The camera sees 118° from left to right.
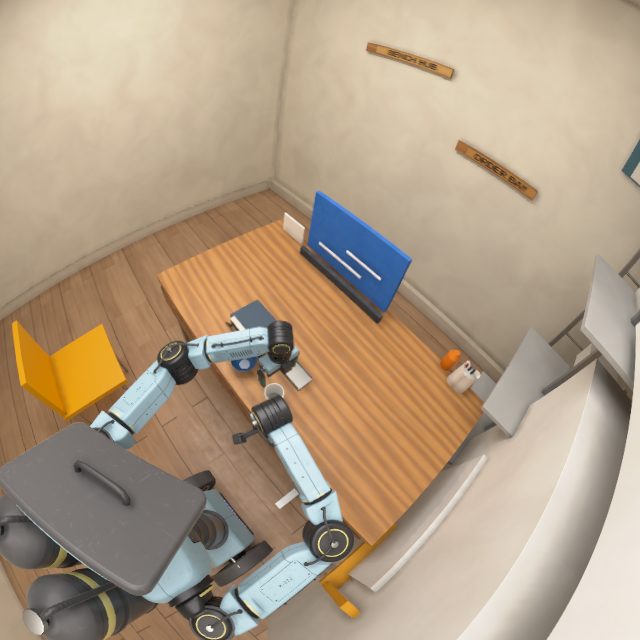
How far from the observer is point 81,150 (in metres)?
1.651

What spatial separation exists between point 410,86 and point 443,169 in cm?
64.3

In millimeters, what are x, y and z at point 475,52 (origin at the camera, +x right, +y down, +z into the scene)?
(926, -1593, 1204)

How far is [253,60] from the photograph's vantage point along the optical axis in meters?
2.065

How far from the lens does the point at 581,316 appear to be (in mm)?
1351

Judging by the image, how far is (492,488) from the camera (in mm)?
819

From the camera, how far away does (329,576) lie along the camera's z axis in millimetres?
1000

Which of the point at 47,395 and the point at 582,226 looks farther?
the point at 582,226

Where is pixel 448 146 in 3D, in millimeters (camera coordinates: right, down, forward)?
(857, -1157, 1737)

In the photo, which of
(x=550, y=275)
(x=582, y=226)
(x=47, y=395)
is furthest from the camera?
(x=550, y=275)

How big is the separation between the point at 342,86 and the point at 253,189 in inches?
62.91

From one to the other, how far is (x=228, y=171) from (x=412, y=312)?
228.8 centimetres

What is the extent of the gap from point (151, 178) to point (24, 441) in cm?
239.9

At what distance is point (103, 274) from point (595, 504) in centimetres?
338.5

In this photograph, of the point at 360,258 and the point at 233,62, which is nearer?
the point at 360,258

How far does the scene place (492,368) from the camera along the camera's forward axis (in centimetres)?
226.6

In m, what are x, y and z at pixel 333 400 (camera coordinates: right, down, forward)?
(0.055, 0.328, 1.243)

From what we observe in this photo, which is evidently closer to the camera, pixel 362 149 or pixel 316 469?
pixel 316 469

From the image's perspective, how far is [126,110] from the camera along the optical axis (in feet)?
5.569

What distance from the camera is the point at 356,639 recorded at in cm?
52.4

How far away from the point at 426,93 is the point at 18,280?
3596 mm

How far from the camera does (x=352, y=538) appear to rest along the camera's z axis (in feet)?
1.728

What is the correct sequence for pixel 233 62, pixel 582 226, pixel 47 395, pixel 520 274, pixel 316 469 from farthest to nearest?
pixel 233 62 > pixel 520 274 > pixel 582 226 > pixel 47 395 > pixel 316 469
